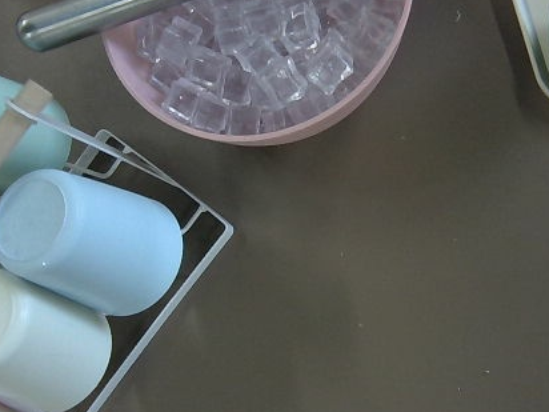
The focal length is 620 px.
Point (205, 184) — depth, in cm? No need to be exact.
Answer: Approximately 48 cm.
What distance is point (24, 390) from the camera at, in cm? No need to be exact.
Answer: About 35 cm.
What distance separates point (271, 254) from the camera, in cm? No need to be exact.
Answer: Roughly 45 cm.
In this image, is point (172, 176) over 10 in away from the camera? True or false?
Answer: True.
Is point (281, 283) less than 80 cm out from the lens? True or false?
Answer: True.
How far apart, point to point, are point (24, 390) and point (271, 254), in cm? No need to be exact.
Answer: Somewhere around 18 cm.
